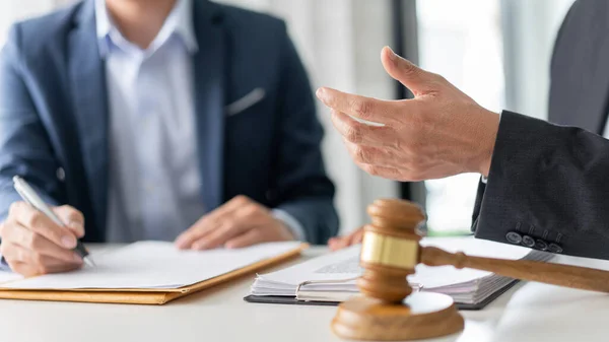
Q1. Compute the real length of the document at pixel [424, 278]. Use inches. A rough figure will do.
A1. 11

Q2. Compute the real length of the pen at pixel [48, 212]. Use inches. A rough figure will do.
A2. 5

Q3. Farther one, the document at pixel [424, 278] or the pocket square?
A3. pocket square

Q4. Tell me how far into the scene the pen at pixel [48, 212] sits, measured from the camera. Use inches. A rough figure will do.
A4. 47

